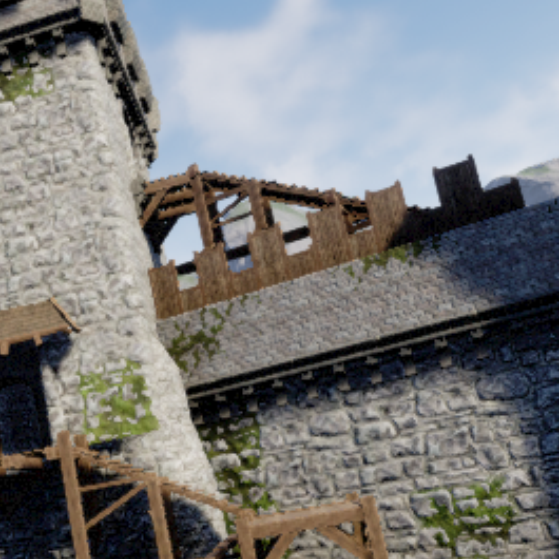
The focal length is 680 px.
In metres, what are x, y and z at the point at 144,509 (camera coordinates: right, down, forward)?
(-4.00, 6.81, 18.97)

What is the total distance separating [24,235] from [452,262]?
13374 millimetres

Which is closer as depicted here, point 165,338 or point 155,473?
point 155,473

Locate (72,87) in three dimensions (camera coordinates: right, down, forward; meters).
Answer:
(-7.11, -6.40, 23.29)

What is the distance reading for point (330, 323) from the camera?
71.4 feet

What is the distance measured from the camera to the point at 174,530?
61.5ft

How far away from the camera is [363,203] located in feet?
77.8

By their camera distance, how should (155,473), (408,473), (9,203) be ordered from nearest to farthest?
1. (155,473)
2. (408,473)
3. (9,203)

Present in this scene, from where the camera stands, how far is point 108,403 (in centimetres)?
2023

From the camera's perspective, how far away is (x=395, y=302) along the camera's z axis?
21.4 m

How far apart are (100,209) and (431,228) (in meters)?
10.3

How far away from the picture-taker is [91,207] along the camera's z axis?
22.1 m

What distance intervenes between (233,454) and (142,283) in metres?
6.50

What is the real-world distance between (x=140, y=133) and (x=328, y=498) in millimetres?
17966

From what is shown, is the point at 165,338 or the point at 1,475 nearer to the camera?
the point at 1,475

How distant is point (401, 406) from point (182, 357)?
7249mm

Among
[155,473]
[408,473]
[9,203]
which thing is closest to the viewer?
[155,473]

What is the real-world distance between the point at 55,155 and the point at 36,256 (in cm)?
351

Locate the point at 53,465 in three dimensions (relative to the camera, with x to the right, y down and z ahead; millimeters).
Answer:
(-7221, 5884, 20134)

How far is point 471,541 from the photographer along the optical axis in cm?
1977

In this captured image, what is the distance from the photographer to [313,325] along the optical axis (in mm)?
21888

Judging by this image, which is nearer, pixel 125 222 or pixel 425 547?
pixel 425 547

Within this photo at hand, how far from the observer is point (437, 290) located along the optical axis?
21.2m
